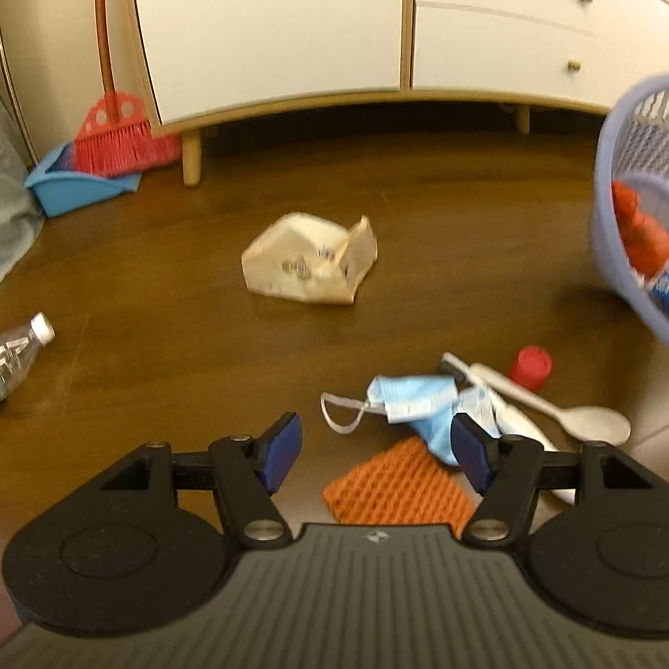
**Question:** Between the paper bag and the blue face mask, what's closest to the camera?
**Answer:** blue face mask

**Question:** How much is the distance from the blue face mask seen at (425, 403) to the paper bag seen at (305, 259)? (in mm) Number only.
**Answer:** 179

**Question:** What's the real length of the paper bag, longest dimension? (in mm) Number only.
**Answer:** 140

